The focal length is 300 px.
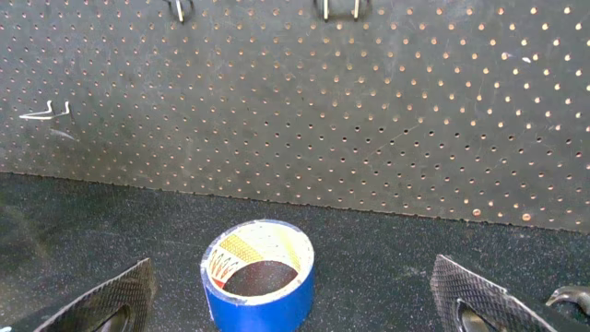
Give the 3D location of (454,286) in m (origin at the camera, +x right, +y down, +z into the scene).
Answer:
(0.045, 0.033, 0.084)

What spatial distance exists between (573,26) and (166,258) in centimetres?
43.4

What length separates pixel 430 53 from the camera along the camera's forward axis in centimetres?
29.0

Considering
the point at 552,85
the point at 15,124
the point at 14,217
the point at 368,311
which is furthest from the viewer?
the point at 15,124

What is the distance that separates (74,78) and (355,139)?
36.4 cm

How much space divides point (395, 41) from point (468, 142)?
0.13 m

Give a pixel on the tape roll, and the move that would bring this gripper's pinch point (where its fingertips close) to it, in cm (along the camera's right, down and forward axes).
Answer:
[263,309], offset (-2.3, 6.9, 11.1)

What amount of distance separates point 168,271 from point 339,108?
0.24 m

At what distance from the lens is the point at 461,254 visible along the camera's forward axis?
0.998ft

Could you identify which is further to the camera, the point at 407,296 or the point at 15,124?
the point at 15,124

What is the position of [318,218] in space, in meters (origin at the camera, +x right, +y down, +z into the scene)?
(0.028, 0.059, 0.367)

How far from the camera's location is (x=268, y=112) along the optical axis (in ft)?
1.15

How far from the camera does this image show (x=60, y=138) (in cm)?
43.5

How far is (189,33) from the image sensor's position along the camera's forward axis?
1.075 feet

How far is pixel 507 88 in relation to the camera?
0.952 ft

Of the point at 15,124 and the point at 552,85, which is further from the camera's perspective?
the point at 15,124

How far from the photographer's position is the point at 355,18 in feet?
0.95

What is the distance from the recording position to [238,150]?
382 millimetres
